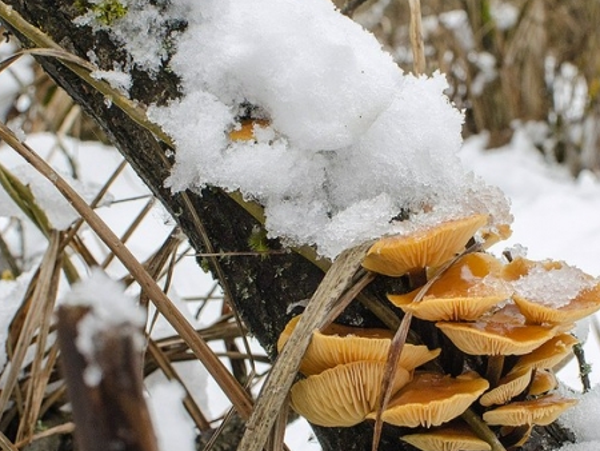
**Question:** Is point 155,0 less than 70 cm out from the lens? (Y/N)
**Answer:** Y

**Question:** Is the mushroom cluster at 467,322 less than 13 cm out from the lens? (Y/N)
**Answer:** N

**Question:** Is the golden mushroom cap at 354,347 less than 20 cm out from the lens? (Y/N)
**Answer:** N

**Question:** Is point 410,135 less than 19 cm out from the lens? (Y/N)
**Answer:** N

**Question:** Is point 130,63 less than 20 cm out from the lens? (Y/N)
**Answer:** N

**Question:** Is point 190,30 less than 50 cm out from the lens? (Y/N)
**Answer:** Y

